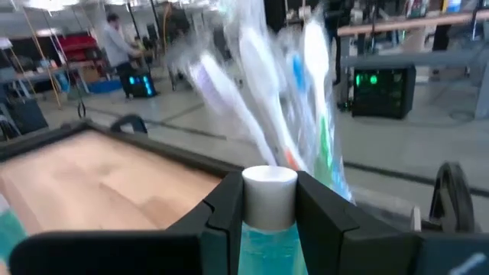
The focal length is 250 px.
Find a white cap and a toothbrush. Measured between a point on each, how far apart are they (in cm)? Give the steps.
White cap: at (270, 180), depth ≈ 9.0 cm
Toothbrush: at (218, 88), depth ≈ 13.2 cm
Gap in the image plane ≈ 4.8 cm
Depth gap = 13.2 - 9.0 = 4.2 cm
Straight-line distance = sqrt(gap in the image plane^2 + depth gap^2) = sqrt(4.8^2 + 4.2^2) = 6.4 cm
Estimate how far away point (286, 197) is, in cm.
9.1
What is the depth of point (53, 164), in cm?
47.8
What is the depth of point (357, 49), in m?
2.676
